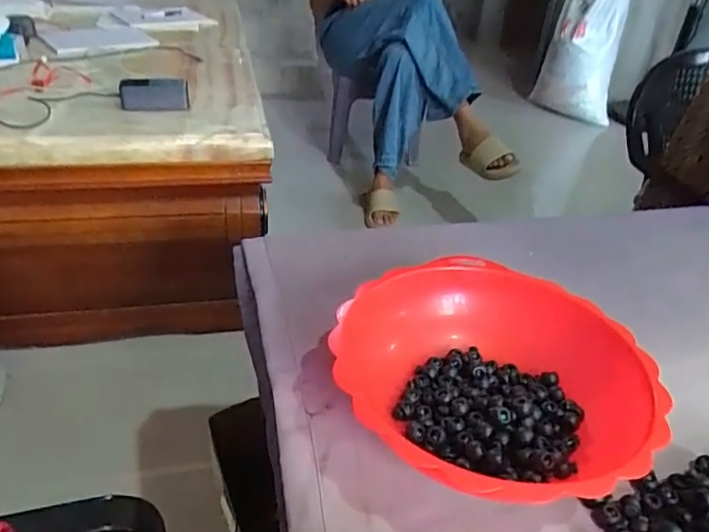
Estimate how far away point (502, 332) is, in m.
0.41
